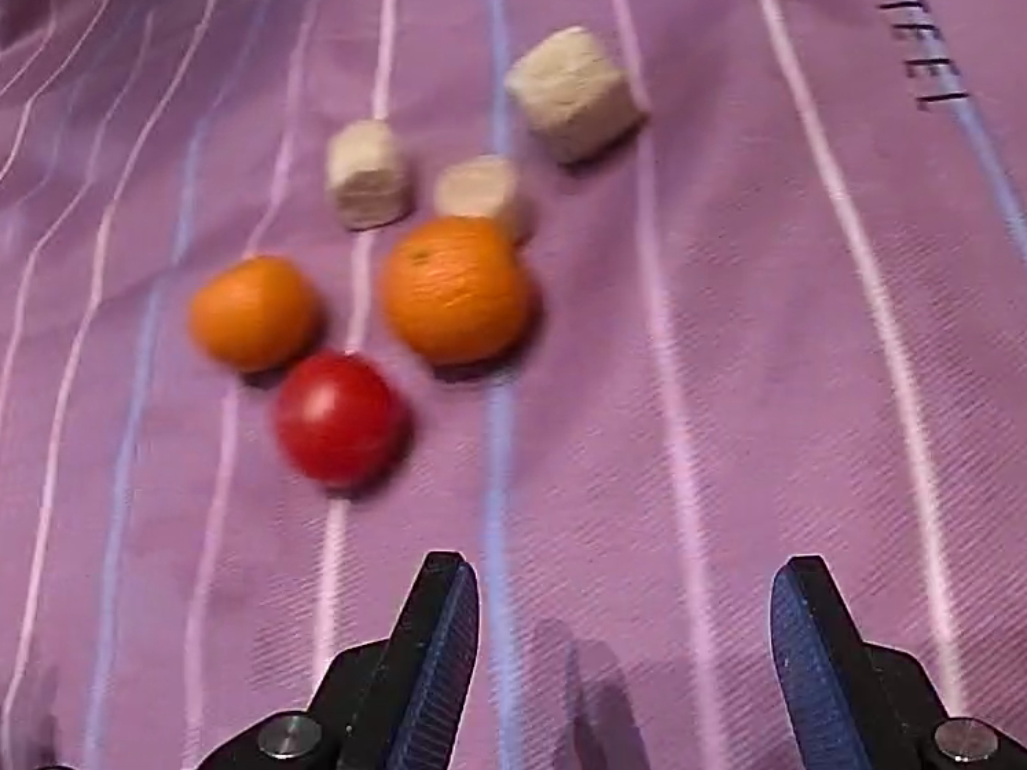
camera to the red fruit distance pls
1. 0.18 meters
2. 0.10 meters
1. 0.18 meters
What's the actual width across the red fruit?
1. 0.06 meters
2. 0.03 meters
2. 0.03 meters
